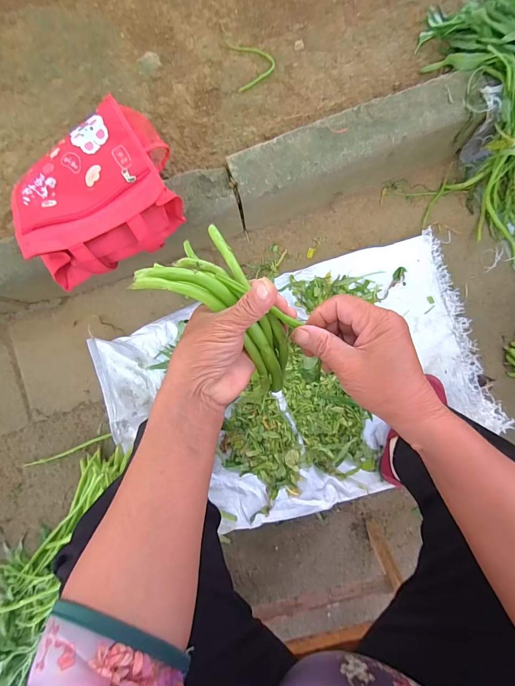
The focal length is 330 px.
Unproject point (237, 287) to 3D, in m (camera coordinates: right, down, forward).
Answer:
(-0.016, -0.045, 0.270)

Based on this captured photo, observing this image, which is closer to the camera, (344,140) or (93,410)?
(344,140)

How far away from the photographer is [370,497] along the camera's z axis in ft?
2.276

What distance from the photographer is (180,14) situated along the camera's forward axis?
2.186 feet

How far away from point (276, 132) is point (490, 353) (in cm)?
63.0

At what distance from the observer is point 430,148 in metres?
0.682

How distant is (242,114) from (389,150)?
0.292 meters

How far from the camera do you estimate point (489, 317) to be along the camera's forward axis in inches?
27.98

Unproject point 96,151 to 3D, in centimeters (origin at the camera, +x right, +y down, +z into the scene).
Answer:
(-27.0, -32.1, 55.8)

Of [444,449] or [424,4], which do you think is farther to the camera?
[424,4]

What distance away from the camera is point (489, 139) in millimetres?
639

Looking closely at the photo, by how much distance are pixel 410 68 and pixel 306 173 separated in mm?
304

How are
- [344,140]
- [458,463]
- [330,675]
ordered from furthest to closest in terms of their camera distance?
[344,140]
[330,675]
[458,463]

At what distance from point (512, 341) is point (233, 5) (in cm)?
89.5

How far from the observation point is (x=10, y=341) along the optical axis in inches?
29.12

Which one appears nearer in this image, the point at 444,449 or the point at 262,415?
the point at 444,449

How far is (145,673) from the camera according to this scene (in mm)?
206

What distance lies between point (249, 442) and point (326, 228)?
19.47 inches

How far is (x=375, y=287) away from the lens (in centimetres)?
71.4

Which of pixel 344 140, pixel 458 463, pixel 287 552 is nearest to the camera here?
pixel 458 463

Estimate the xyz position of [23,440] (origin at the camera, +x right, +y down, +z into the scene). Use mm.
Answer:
(-511, 213, 731)

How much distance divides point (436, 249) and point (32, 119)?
33.85 inches

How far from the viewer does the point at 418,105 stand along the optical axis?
1.958 ft
